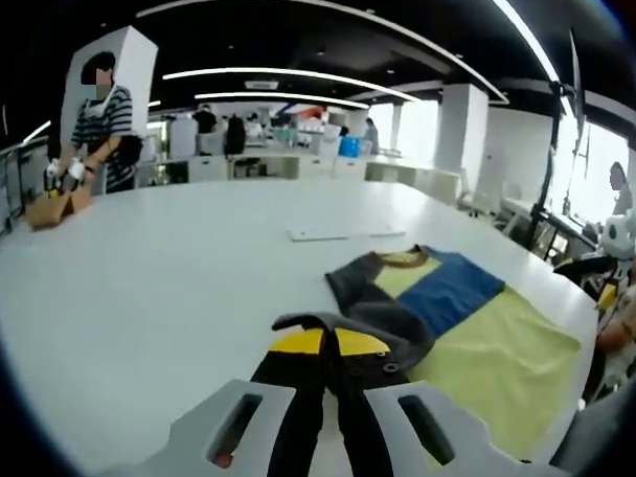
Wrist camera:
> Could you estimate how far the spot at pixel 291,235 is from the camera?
approximately 1.6 ft
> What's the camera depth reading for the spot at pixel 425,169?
approximately 8.8 ft
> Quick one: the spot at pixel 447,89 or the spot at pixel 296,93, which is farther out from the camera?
the spot at pixel 296,93
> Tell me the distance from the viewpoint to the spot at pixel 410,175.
approximately 9.0 ft
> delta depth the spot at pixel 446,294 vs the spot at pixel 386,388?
approximately 0.8 ft
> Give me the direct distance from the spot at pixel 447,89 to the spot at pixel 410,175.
approximately 8.0 ft
